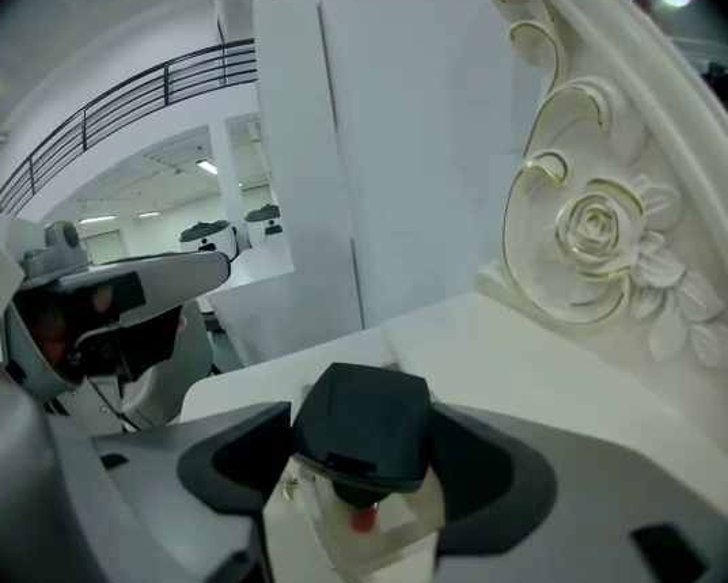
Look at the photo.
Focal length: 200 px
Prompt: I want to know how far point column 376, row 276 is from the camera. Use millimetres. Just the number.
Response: 653

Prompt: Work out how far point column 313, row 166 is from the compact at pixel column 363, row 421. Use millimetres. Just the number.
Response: 763

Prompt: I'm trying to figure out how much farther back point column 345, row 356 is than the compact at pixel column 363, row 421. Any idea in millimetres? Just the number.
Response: 183

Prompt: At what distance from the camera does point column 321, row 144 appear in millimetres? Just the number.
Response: 625

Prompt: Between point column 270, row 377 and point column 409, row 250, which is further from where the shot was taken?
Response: point column 409, row 250

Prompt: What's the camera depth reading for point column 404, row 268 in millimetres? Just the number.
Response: 476

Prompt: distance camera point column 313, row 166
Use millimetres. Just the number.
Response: 642

